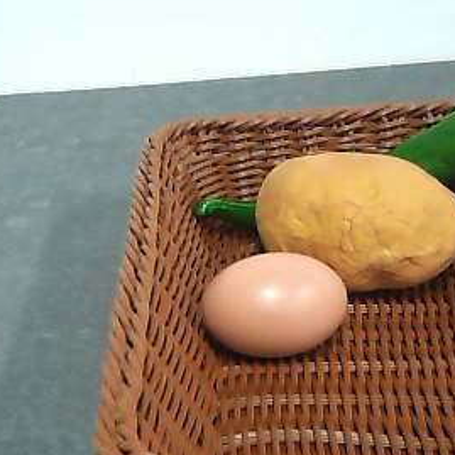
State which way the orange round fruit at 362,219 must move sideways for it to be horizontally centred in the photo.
left
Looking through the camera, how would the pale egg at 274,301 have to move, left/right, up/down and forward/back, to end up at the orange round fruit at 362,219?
4.0 centimetres to the right, 3.6 centimetres up, 2.1 centimetres forward
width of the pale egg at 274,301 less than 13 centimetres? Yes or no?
yes
